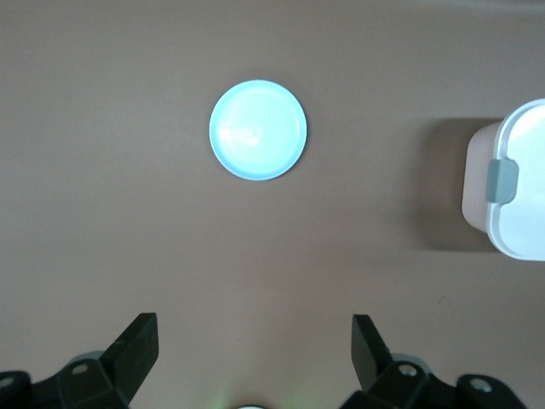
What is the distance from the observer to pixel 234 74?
63.0 centimetres

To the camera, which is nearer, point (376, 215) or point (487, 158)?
point (487, 158)

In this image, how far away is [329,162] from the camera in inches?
25.34

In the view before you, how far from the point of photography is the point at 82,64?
0.642m

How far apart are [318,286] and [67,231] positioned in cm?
53.9

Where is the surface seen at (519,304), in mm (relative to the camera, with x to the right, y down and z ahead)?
(494, 195, 662)

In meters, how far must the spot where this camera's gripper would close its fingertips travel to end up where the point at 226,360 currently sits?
0.617

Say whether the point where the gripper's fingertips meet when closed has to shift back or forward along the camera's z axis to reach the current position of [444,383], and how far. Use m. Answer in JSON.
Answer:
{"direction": "back", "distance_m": 0.057}

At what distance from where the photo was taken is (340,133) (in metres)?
0.635

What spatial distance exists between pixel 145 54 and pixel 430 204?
628 mm

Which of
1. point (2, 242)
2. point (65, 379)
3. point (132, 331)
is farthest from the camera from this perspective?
point (2, 242)

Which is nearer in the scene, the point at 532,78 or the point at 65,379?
the point at 65,379

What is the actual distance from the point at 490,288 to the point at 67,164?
2.942 ft

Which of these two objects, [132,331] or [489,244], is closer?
[132,331]

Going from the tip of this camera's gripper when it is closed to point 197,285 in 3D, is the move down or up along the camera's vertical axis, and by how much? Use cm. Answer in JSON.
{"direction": "down", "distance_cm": 10.1}

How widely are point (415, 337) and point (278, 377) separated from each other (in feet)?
0.997

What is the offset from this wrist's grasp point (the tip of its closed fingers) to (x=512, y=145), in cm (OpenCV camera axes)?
(35.4, -15.3, 31.0)

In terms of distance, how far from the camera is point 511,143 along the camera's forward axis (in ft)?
1.554

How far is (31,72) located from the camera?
25.55 inches

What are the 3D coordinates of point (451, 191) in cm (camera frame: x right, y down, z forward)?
(34.3, -3.3, 63.9)

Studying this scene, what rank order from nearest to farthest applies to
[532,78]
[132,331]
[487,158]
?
[132,331] → [487,158] → [532,78]

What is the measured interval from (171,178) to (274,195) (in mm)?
210

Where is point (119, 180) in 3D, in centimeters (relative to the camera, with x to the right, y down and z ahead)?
(-31.7, -5.7, 67.0)

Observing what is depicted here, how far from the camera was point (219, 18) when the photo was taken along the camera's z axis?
61.7 centimetres

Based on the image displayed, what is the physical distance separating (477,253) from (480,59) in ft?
1.212

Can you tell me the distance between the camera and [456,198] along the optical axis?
640mm

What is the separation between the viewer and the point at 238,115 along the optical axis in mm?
635
